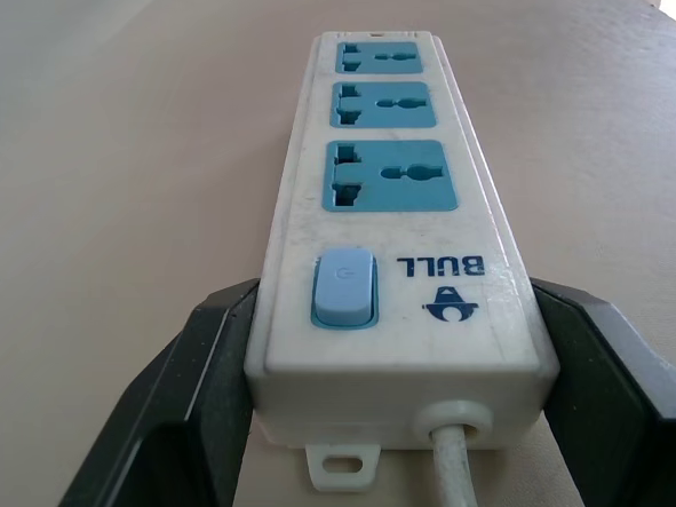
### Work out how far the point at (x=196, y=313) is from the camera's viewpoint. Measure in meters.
around 0.081 meters

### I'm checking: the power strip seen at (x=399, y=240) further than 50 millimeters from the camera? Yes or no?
yes

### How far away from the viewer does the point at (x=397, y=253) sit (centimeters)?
around 9.8 centimeters

